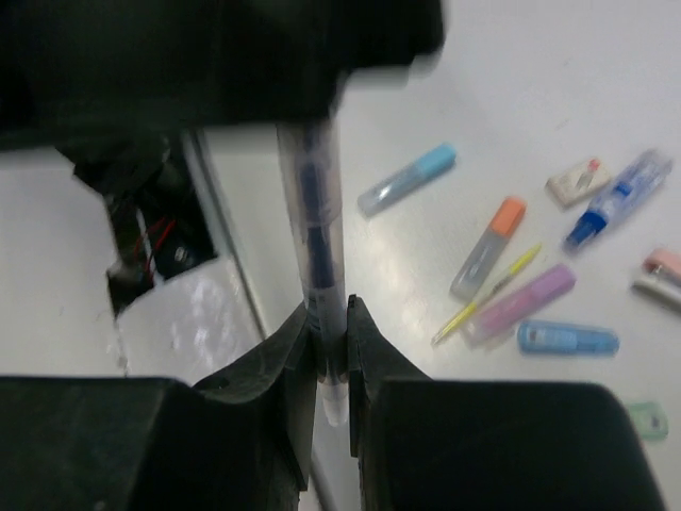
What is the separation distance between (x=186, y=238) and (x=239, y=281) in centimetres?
8.4

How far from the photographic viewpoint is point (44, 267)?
49.4 centimetres

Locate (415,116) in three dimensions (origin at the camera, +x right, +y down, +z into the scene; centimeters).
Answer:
(7.7, -15.9, 48.8)

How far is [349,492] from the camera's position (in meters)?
0.367

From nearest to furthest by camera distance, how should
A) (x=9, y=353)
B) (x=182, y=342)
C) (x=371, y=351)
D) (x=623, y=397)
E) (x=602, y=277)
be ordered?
1. (x=371, y=351)
2. (x=623, y=397)
3. (x=602, y=277)
4. (x=182, y=342)
5. (x=9, y=353)

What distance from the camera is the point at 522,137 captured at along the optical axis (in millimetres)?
458

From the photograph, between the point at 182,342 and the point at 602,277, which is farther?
the point at 182,342

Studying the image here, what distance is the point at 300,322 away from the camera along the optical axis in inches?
4.55

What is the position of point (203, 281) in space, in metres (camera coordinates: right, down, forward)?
(-0.157, 0.031, 0.449)

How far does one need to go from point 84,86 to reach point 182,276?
417 millimetres

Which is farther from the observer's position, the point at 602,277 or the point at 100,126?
the point at 602,277

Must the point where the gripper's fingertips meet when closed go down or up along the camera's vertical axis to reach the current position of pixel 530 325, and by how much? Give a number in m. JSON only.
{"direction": "down", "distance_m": 0.047}

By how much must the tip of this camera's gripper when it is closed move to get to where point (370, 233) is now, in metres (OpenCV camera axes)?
(0.028, -0.039, 0.297)

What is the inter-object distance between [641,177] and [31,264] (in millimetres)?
677

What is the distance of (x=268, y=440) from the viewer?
0.063 meters

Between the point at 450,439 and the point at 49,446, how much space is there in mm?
30

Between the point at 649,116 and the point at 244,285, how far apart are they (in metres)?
0.472

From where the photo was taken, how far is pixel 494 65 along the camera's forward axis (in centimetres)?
49.6

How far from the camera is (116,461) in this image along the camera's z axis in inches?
1.19

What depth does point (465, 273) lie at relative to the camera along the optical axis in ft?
1.339

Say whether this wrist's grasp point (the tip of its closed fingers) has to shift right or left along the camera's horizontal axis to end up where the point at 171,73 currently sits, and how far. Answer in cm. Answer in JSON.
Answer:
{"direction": "left", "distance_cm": 1.9}

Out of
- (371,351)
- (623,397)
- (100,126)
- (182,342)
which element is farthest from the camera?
(182,342)

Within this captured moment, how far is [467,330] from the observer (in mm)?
394

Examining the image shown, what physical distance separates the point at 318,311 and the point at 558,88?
482 mm

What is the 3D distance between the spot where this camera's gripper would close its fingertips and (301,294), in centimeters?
29.2

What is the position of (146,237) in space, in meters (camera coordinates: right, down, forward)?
(-0.235, -0.017, 0.480)

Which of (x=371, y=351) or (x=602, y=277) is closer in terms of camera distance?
(x=371, y=351)
